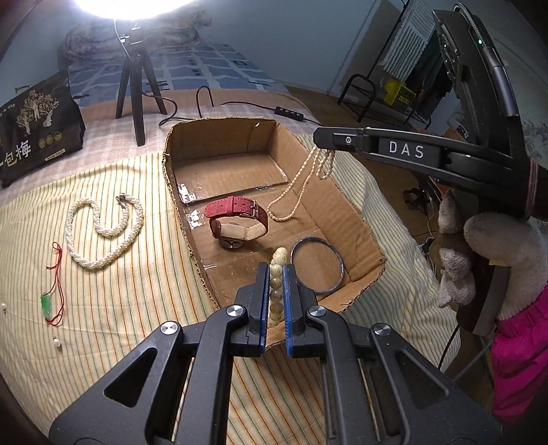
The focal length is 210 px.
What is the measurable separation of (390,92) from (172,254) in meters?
2.264

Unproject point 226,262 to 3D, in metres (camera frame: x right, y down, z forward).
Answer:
(-0.049, 0.047, 0.211)

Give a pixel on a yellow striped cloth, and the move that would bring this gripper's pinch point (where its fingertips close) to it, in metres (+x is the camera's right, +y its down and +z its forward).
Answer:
[130,308], offset (-0.138, 0.054, 0.023)

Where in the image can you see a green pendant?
(48,301)

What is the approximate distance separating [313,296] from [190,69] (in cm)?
83.4

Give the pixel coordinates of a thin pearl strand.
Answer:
(298, 192)

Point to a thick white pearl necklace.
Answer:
(103, 233)

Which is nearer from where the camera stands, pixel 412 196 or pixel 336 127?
pixel 336 127

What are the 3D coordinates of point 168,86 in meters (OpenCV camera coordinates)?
(-0.301, -0.370, 0.463)

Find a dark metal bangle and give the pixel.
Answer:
(317, 265)

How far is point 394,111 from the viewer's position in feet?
6.997

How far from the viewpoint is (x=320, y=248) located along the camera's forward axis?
9.96 inches

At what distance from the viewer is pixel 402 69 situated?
53.20 inches

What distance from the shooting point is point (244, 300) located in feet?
0.291

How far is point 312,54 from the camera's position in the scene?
147.0 cm

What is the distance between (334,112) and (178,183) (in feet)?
5.560

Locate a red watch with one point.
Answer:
[236,223]

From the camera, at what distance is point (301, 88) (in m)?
1.755

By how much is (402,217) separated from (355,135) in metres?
1.032

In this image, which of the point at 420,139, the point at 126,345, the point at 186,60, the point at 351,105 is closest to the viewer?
the point at 420,139

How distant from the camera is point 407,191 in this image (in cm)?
111.8

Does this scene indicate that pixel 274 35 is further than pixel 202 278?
Yes

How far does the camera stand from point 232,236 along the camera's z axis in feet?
0.723
